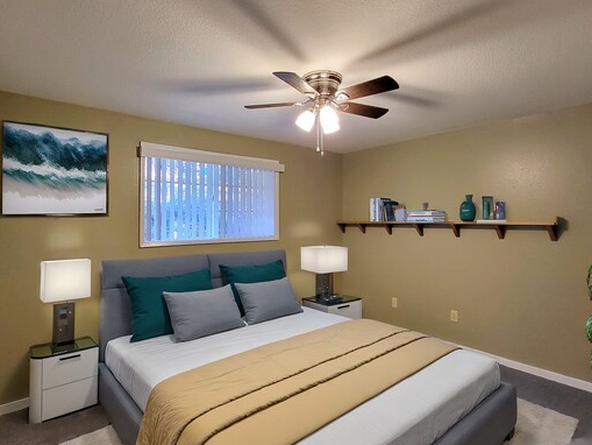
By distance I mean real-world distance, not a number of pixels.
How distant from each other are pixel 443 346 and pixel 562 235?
171 cm

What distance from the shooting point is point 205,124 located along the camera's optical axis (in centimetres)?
363

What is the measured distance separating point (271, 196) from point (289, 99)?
1.68 meters

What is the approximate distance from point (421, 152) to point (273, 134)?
1.81 metres

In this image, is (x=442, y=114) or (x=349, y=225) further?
(x=349, y=225)

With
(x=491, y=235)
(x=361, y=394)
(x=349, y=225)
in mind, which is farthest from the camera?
(x=349, y=225)

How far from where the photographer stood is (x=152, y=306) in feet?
9.48

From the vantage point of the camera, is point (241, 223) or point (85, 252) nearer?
point (85, 252)

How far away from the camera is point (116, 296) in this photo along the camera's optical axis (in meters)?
3.07

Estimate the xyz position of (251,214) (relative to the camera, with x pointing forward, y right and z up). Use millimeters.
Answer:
(4256, -540, 96)

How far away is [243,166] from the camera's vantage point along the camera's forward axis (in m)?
4.10

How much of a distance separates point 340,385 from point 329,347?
0.54 m

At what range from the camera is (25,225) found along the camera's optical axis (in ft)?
9.22

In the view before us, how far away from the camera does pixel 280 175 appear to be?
14.7 feet

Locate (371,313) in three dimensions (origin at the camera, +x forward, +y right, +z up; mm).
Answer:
(4798, 1035, -1245)

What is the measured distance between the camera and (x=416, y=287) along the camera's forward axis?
4314 millimetres

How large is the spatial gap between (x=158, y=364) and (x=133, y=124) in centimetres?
224

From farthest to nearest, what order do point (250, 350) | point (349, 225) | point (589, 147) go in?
point (349, 225) → point (589, 147) → point (250, 350)

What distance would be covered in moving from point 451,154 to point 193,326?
327cm

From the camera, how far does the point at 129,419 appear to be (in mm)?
2170

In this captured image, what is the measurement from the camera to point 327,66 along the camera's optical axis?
2274mm

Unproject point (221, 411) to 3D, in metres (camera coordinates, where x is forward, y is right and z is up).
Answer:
(1.68, -0.36, -0.90)
